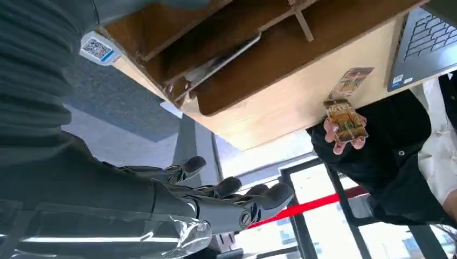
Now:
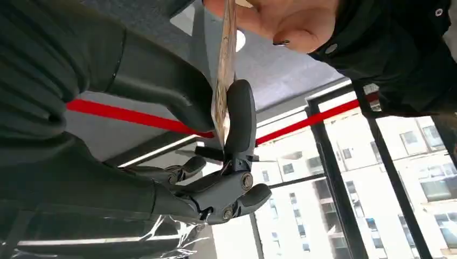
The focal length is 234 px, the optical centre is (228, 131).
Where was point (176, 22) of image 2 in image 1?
[165, 106]
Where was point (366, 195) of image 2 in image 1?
out of view
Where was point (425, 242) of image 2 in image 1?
out of view
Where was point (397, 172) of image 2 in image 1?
[367, 247]
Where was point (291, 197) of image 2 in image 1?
out of view
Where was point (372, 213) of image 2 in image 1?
out of view
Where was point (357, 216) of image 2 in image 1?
out of view
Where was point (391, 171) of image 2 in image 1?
[361, 246]
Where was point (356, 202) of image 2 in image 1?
out of view
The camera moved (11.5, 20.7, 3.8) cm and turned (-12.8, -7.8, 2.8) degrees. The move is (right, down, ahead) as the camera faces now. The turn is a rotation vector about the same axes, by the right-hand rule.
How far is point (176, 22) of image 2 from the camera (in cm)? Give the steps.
In image 1: (165, 106)
Lens distortion: small
With the camera's turn undone = (165, 106) rotated by (12.8, 7.8, -2.8) degrees = (194, 55)
Disparity in y = 55 - 22 = 33 px
Pixels from centre = 55 - 131 = -76 px
Depth = (focal length * move down - pixels from centre * move ahead) / disparity = (234 * 20.7 - (-76) * 3.8) / 33 = (4843.8 - (-288.8)) / 33 = 5132.6 / 33 = 155.5 cm
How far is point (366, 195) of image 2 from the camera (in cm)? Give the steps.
In image 1: out of view, so can't triangulate
Estimated depth: about 294.0 cm
